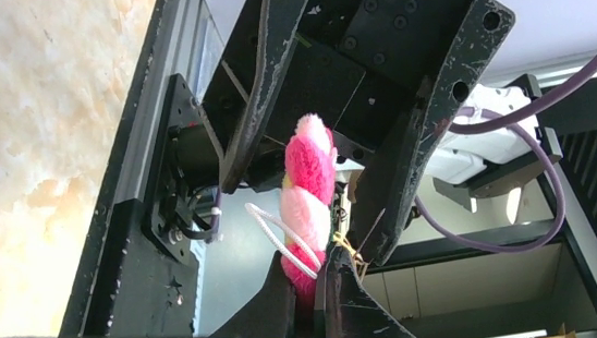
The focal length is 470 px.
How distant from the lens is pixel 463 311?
3977 mm

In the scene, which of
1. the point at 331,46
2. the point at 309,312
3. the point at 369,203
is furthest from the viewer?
the point at 331,46

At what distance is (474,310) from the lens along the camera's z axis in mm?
3964

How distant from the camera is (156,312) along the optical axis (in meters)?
0.36

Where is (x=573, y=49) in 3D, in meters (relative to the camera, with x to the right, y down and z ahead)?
(0.447, -0.194, 0.757)

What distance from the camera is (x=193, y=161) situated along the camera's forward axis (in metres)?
0.43

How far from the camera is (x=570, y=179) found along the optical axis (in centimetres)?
421.8

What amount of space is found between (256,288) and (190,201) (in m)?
0.25

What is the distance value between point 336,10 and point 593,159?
4.51 m

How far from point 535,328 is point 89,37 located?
4.32 meters

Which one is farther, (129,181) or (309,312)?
(129,181)

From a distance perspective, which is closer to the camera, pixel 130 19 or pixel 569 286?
pixel 130 19

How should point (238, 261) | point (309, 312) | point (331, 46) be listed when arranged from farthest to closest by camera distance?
point (238, 261)
point (331, 46)
point (309, 312)

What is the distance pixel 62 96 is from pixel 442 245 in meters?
4.24

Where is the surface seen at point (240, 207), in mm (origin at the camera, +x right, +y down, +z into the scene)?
(-80, 54, 649)

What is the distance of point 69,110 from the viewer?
0.32 m

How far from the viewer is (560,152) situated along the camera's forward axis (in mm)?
444

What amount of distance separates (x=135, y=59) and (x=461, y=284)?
412.3 cm

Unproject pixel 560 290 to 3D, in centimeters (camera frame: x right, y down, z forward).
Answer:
(225.7, 104.5, 389.7)

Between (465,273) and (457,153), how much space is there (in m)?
4.00

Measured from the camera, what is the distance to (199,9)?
2.130 ft

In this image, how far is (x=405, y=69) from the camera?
0.690ft

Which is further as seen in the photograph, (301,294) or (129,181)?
(129,181)
